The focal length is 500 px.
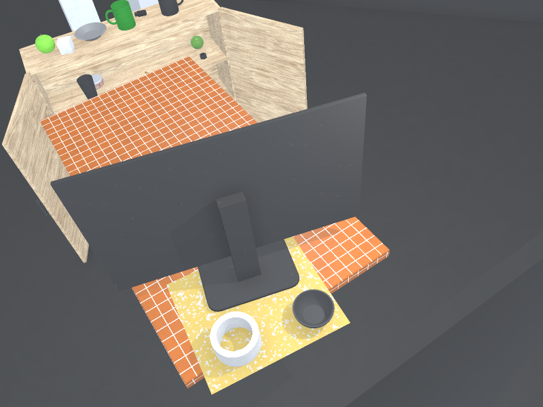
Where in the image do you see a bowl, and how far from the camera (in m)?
(313, 308), 1.109 m

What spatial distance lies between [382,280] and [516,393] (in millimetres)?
659

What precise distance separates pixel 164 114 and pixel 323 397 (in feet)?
4.353

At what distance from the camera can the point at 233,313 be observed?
1.071 m

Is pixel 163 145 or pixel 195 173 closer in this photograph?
pixel 195 173

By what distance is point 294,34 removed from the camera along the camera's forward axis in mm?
2166

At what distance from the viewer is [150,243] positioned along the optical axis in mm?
1011

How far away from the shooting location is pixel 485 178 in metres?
2.525

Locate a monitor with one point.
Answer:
(224, 202)

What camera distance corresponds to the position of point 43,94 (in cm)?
223.3

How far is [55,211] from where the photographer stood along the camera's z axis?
7.091 ft

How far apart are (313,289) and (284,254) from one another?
0.442ft

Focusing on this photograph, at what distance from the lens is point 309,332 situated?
107.9cm

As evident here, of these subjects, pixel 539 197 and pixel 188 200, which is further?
pixel 539 197

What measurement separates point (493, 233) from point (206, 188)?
5.884ft

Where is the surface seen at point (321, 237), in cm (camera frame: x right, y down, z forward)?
(12.3, 8.3, 123.7)

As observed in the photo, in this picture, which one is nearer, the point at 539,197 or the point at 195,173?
the point at 195,173

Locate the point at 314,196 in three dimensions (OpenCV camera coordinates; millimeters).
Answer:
(92, -15, 1065)

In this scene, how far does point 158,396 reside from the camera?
197.0 centimetres
